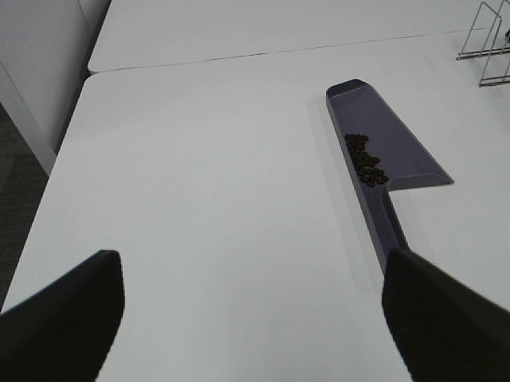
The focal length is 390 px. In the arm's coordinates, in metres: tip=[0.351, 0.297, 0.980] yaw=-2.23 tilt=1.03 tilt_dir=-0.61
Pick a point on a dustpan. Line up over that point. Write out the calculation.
Dustpan: pixel (390, 147)
Spot straight below the gripper: below the picture
Error right in the picture ≈ 0.160 m
Error up in the picture ≈ 0.291 m
Picture right, in the arm's axes = (cos(yaw), sin(yaw)) = (cos(-2.23), sin(-2.23)) = (-0.612, -0.790)
Picture up, in the arm's axes = (-sin(yaw), cos(yaw)) = (0.790, -0.612)
Move = error right × picture right + error up × picture up = 0.160 × (-0.612, -0.790) + 0.291 × (0.790, -0.612) = (0.132, -0.304) m
Target = tip + move = (0.351, 0.297) + (0.132, -0.304) = (0.483, -0.007) m
Length of the move = √(0.132² + (-0.304)²) = 0.331 m
Lined up before the move (within 0.02 m)? 0.331 ≥ 0.02, so no
